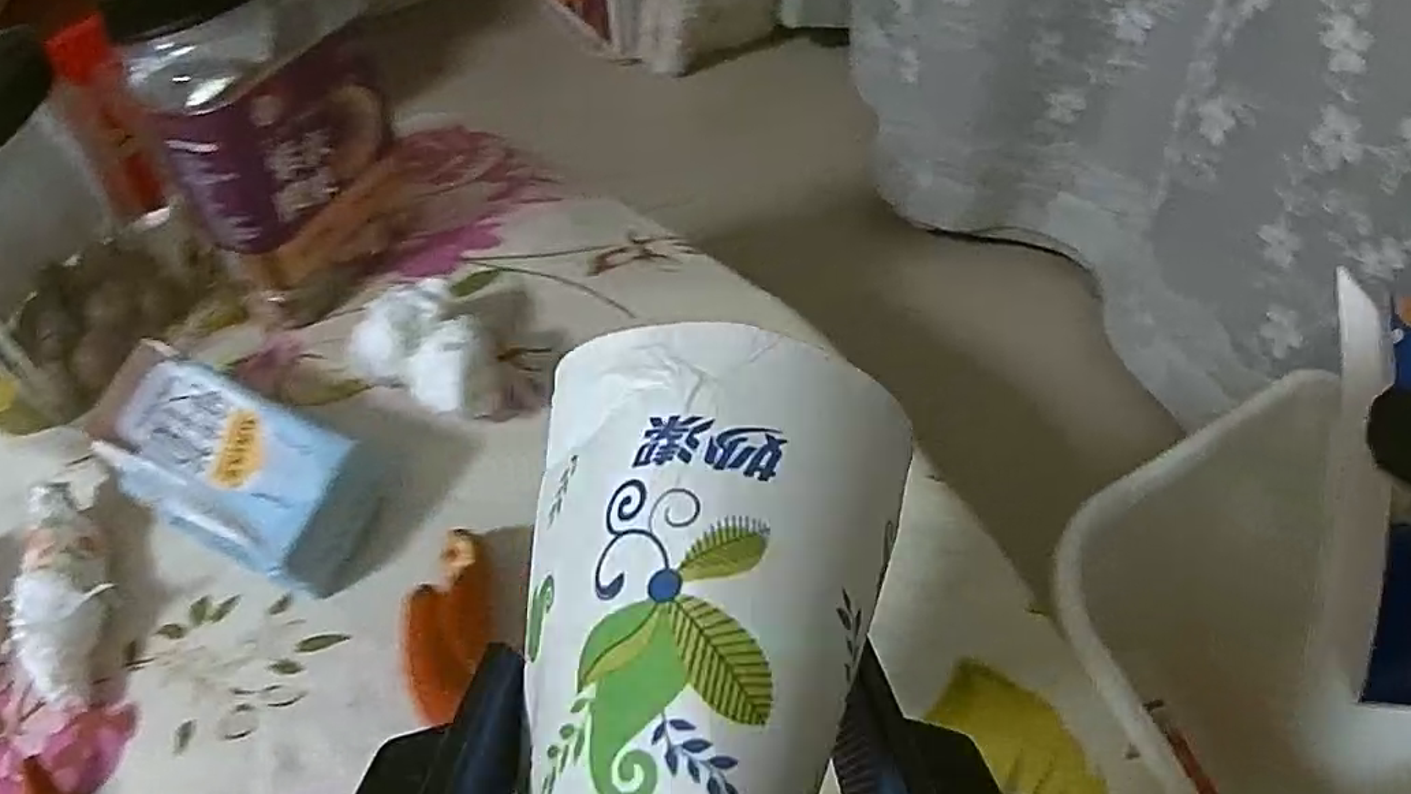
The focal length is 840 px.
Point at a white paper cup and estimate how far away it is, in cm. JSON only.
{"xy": [720, 474], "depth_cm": 9.1}
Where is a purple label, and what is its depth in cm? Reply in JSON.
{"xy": [272, 155], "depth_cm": 28.6}
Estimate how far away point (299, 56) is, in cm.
27.6
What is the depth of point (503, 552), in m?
0.283
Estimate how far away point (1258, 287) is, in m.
0.464
